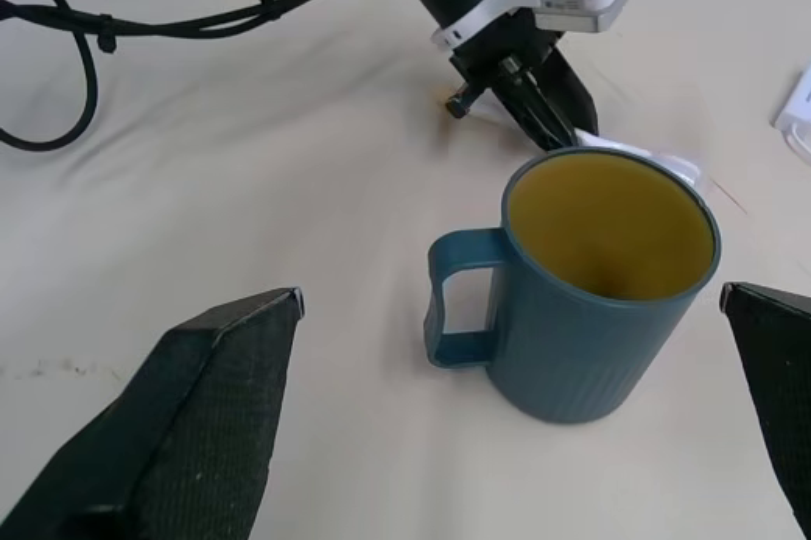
Q: Which way, left or right, should the robot turn its wrist to bring the mug to the middle of the picture? Format: JSON
A: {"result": "right"}
Q: Which of the handle or the mug has the larger y coordinate if y increases downward in the image? Format: JSON
A: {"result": "the mug"}
